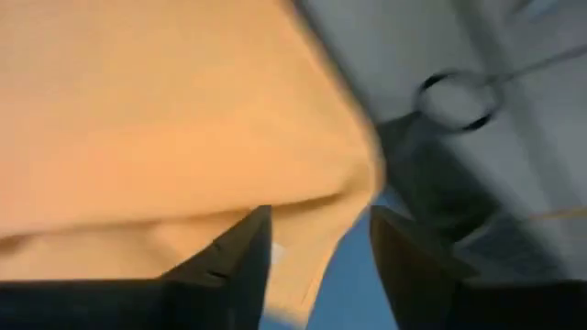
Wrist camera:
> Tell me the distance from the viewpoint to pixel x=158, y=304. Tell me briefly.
The picture puts pixel x=158, y=304 at a depth of 1.3 in.
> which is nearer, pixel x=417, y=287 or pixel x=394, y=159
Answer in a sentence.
In the comparison between pixel x=417, y=287 and pixel x=394, y=159, the closer to the camera is pixel x=417, y=287.
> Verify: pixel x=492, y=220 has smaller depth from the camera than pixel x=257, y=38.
no
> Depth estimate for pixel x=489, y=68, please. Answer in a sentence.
Relative to the camera, pixel x=489, y=68 sits at a depth of 11.9 in.
